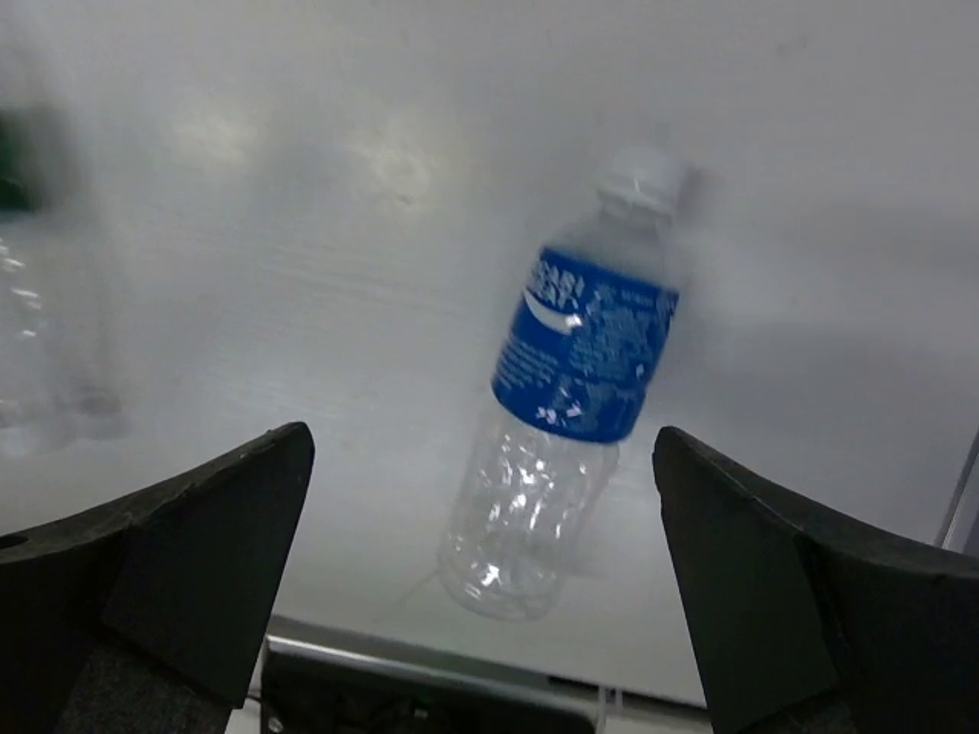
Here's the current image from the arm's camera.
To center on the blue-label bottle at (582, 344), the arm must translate right.
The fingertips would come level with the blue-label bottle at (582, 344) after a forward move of 7.2 centimeters.
